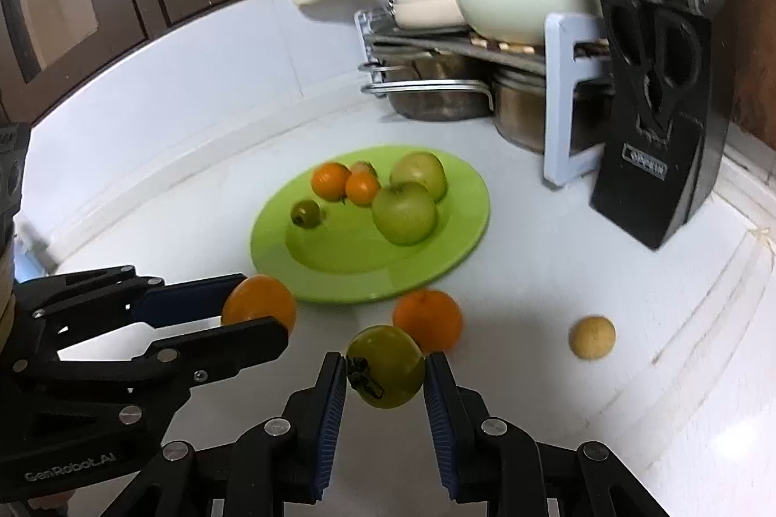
How wide is the small round green tomato from the gripper's point of view? No need to be exact. Say it as you would aloud.
Answer:
Twenty-six millimetres.
Which is closer: the small round green tomato, the small round tan fruit?
Answer:
The small round green tomato.
